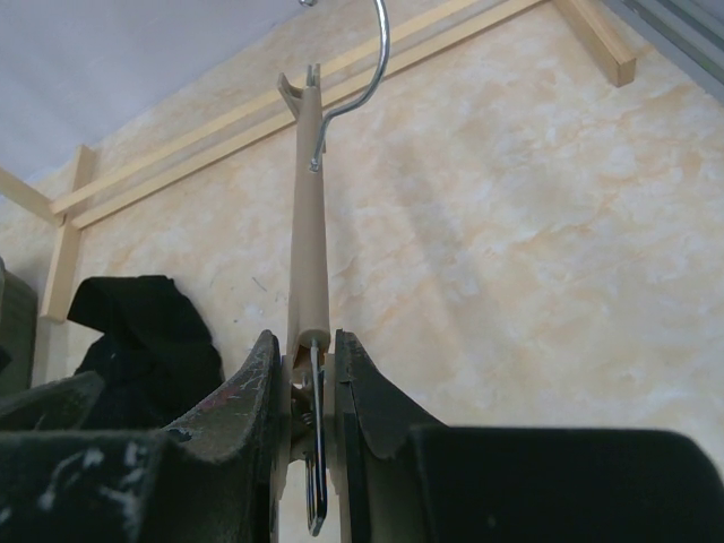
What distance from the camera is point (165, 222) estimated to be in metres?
0.532

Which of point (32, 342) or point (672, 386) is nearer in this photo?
point (672, 386)

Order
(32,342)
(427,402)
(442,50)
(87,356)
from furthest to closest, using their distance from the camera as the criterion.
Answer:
(32,342) → (442,50) → (87,356) → (427,402)

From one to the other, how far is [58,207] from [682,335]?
0.614 m

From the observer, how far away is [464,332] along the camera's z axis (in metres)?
0.346

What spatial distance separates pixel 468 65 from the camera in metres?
0.463

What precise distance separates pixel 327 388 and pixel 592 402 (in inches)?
8.84

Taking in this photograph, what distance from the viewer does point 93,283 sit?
1.387 ft

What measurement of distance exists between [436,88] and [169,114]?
1.215 ft

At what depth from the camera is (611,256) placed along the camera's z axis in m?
0.332

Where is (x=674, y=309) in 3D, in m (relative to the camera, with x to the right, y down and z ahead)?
(0.187, 0.023, 0.303)

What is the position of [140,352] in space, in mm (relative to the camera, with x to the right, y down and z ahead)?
(-190, 69, 407)

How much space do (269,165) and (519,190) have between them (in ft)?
0.837

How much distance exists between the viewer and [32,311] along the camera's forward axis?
0.538 meters

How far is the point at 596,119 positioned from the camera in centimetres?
38.4

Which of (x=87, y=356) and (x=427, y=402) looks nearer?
(x=427, y=402)

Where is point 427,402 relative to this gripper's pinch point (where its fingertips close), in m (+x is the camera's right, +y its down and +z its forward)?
(0.057, 0.067, 0.184)

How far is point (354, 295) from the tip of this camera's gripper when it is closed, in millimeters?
245

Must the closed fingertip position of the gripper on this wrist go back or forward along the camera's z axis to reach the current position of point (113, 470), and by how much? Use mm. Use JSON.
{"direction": "back", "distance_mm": 117}

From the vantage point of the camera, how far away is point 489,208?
15.11 inches

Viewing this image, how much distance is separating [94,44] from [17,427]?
1.813ft

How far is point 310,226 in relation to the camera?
185mm

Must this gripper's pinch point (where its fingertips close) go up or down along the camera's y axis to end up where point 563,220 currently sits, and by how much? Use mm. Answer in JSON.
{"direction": "up", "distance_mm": 58}

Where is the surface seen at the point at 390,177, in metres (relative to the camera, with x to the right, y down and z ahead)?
(0.025, -0.084, 0.436)

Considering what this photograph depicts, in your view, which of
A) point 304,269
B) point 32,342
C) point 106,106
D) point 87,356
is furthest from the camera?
point 106,106

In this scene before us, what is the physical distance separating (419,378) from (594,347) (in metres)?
0.112

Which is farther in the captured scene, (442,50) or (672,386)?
(442,50)
